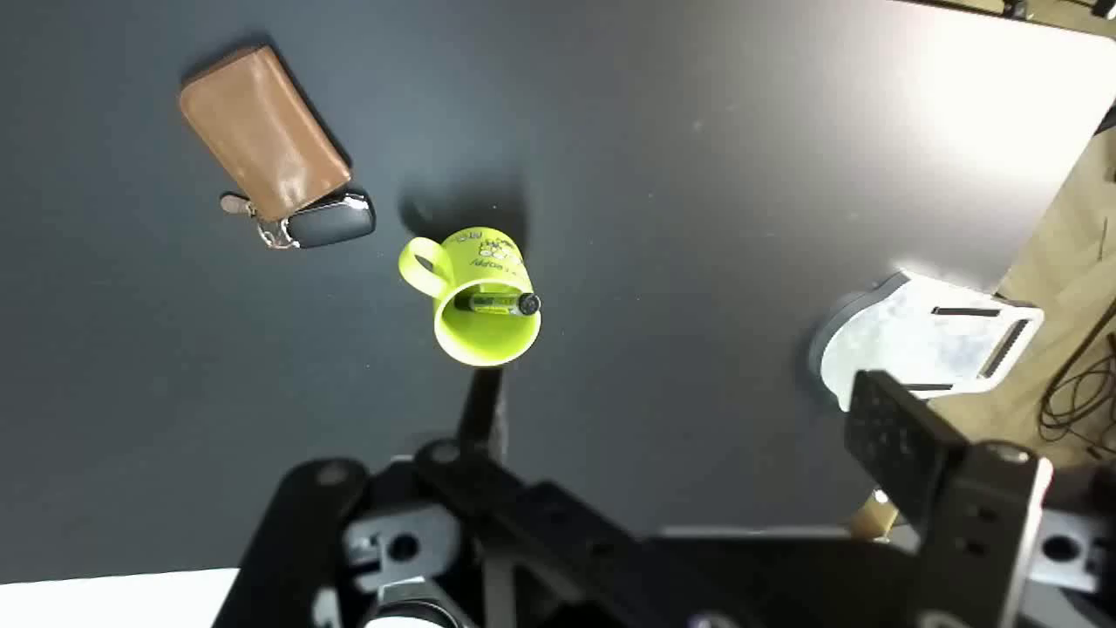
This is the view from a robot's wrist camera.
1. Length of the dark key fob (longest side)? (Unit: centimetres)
7.5 cm
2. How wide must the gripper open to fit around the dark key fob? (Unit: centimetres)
3.7 cm
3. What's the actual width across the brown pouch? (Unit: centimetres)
7.8 cm
